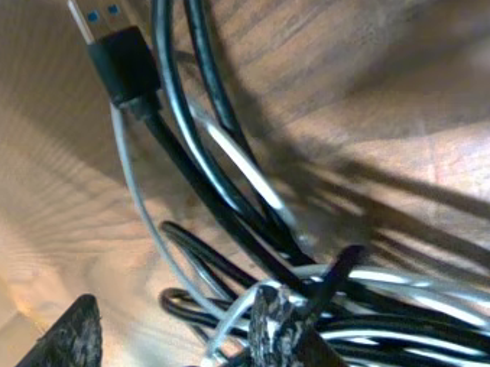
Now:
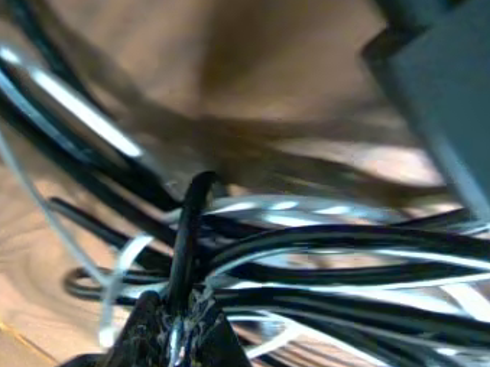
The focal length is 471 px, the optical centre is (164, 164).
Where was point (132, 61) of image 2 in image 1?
[306, 131]
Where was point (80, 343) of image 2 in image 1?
[110, 345]
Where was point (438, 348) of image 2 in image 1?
out of view
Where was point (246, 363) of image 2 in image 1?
on the gripper
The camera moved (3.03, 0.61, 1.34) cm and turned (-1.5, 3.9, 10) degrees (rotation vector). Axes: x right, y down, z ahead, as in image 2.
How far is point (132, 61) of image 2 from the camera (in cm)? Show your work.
In image 1: (306, 131)
Lens distortion: small
Corrected for the turn = (306, 131) rotated by (1.5, -3.9, -10) degrees = (263, 98)
Disparity in x = 263 - 132 = 131 px
Pixels from centre = 263 - 164 = 99 px
Depth = (focal length * move right - pixels from centre * move ahead) / disparity = (471 * 3.03 - 99 * 1.34) / 131 = (1427.13 - 132.66) / 131 = 1294.47 / 131 = 9.9 cm
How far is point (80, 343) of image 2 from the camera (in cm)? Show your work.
In image 1: (110, 345)
Lens distortion: small
Corrected for the turn = (110, 345) rotated by (1.5, -3.9, -10) degrees = (109, 342)
Disparity in x = 109 - 80 = 29 px
Pixels from centre = 109 - 164 = -55 px
Depth = (focal length * move right - pixels from centre * move ahead) / disparity = (471 * 3.03 - (-55) * 1.34) / 29 = (1427.13 - (-73.7)) / 29 = 1500.83 / 29 = 51.8 cm
